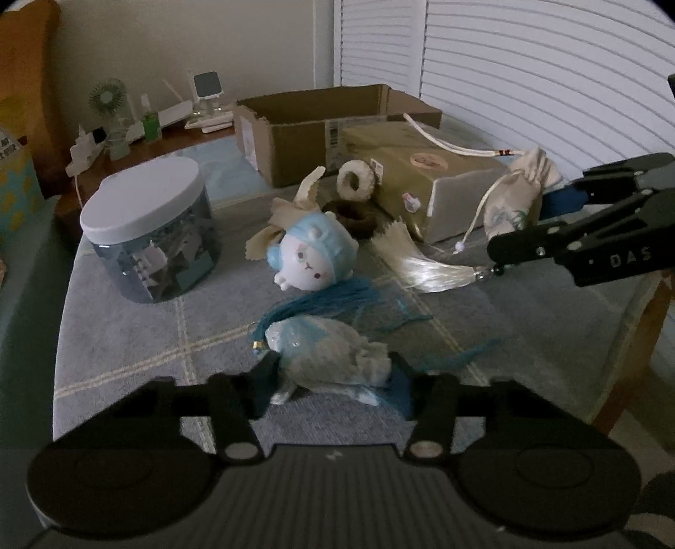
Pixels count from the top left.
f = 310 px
the white-lidded jar seen at x=152, y=232 to the point at x=138, y=509 dist ... 168 mm
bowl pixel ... Not in view
table pixel ... x=126, y=338
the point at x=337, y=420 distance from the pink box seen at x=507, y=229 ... No pink box in this image
